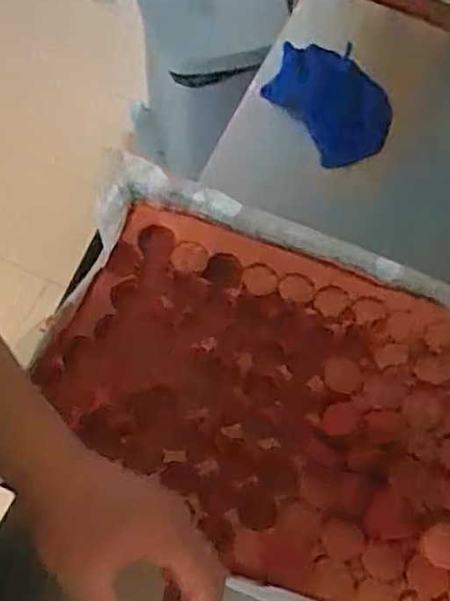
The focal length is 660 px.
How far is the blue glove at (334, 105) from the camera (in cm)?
90.8
